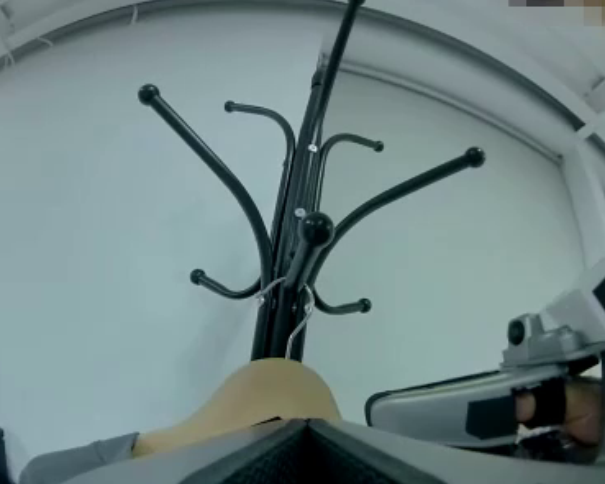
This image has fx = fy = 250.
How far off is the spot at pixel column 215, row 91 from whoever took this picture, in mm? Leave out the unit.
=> 779
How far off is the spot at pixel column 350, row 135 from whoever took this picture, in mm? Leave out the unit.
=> 422
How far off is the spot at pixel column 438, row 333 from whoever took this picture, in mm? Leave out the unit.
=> 703
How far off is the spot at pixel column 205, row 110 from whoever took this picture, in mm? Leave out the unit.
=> 736
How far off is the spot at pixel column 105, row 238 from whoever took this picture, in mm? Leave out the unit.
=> 543
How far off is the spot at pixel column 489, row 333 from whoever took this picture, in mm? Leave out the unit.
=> 724
